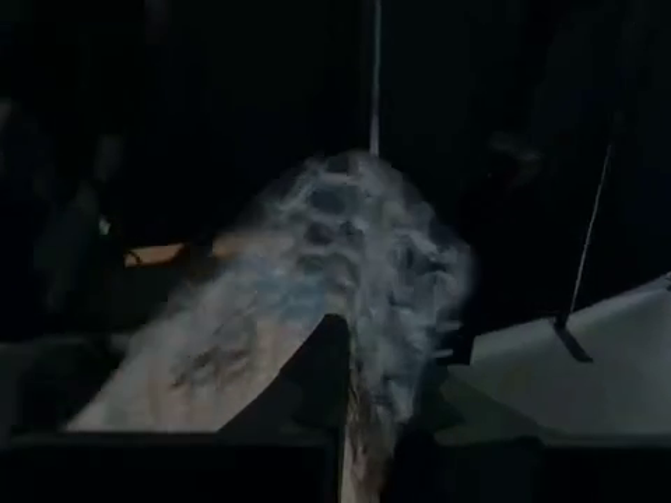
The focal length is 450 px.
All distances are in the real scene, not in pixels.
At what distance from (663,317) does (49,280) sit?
2289 mm

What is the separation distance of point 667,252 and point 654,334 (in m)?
0.325

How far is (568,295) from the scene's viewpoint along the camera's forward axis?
5.460 feet

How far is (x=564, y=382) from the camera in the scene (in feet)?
5.098

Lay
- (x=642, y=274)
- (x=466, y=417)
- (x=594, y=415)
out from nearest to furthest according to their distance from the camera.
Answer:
1. (x=466, y=417)
2. (x=594, y=415)
3. (x=642, y=274)

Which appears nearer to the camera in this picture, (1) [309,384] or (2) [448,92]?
(1) [309,384]

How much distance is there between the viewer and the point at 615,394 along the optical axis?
1.505 metres

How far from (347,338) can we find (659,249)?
210.7 cm

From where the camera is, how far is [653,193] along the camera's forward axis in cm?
154.0

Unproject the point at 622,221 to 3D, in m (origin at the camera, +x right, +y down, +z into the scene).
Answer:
(0.975, -0.102, 1.600)

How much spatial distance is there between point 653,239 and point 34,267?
2.044 meters

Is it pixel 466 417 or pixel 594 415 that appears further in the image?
pixel 594 415

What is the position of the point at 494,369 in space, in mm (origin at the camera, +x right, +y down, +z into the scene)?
(548, 411, 1605)

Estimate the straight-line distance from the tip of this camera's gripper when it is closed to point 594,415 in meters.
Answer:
1.602

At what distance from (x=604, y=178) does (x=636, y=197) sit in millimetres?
197

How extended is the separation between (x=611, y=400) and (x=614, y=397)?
0.016m

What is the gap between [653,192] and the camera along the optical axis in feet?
5.039

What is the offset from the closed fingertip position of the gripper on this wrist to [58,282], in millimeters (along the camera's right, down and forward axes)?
(-116, -7, 66)

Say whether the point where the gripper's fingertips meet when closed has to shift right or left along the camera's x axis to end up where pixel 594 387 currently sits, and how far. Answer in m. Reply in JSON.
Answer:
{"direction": "right", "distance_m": 0.849}

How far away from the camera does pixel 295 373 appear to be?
0.073m

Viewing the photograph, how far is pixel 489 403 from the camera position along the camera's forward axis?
66 mm

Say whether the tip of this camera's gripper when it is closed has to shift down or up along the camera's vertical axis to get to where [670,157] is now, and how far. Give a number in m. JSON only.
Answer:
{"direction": "up", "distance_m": 0.312}

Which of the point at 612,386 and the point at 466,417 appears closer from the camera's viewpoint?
the point at 466,417

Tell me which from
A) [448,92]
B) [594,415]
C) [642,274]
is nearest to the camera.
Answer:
[448,92]

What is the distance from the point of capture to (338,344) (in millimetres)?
86

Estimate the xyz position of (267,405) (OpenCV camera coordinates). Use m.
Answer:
(-0.010, 0.022, 0.062)

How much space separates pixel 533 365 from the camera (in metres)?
1.633
